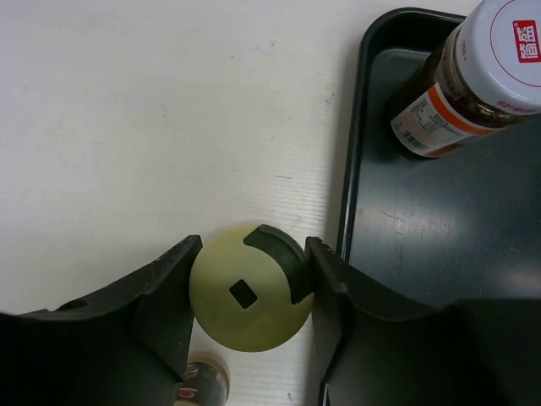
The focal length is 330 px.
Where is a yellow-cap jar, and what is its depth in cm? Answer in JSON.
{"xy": [252, 300], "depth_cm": 11.6}
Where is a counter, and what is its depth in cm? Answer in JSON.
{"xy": [127, 128], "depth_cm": 23.3}
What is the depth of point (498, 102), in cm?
15.5
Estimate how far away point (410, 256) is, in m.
0.23
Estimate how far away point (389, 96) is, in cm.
24.5
